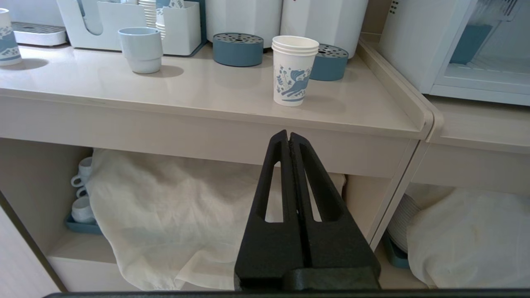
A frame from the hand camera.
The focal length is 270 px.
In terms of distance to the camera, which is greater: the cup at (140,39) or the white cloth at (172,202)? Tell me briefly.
The white cloth is deeper.
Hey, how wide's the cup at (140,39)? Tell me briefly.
The cup at (140,39): about 71 mm.
